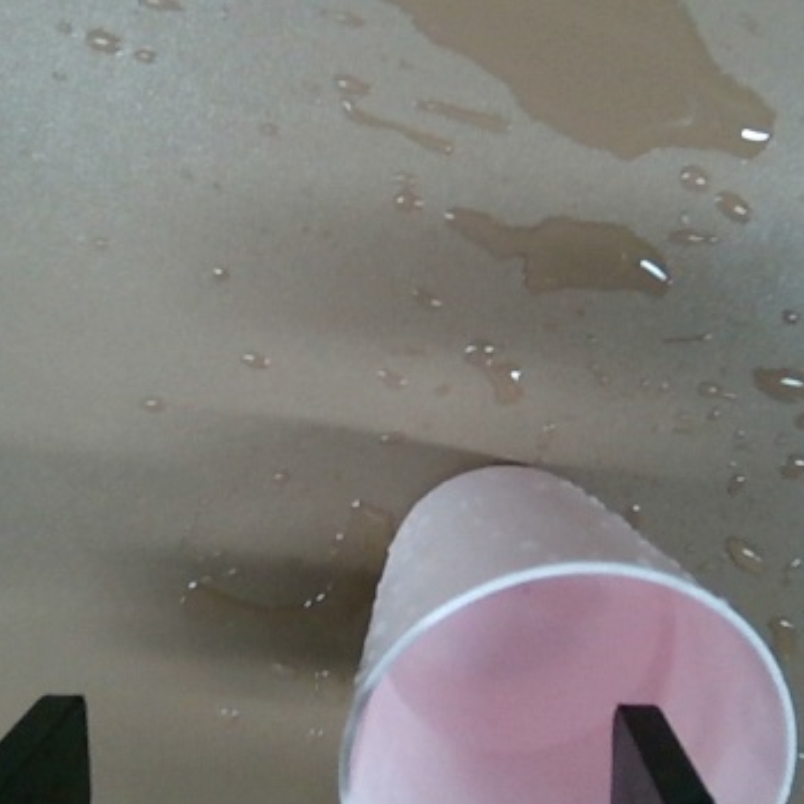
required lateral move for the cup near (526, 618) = Right.
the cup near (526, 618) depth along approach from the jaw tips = 2.6 inches.
